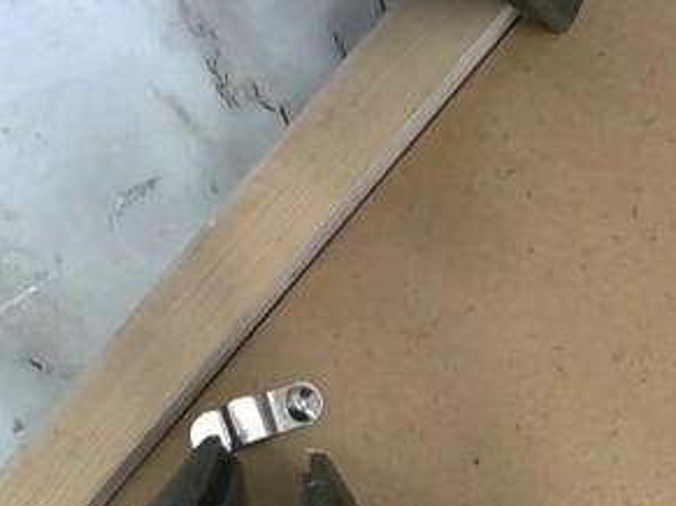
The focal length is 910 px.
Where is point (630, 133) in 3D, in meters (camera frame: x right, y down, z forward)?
(0.049, -0.020, 0.158)

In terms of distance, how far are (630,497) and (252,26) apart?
0.109 m

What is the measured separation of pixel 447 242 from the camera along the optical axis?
0.515ft

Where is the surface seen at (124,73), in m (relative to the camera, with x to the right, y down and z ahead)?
(-0.041, -0.034, 0.179)

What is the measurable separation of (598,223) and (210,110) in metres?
0.074

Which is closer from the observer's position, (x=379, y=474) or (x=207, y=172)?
(x=379, y=474)

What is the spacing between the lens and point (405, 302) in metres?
0.156

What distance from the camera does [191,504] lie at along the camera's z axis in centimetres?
11.4

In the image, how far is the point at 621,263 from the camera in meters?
0.154

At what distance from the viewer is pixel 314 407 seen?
0.501 feet

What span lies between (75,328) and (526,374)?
8.2cm

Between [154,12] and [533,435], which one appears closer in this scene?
[533,435]

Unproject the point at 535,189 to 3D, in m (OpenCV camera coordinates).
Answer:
(0.033, -0.010, 0.158)

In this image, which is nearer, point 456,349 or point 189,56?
point 456,349

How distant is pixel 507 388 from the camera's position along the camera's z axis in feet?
0.496

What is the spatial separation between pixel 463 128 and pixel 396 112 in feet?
0.048

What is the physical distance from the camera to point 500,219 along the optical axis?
0.516ft

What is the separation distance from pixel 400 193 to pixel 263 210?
2.5 centimetres

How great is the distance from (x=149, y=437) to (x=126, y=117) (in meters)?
0.064

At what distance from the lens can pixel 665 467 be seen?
0.147 meters

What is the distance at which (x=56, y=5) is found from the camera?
7.21 inches
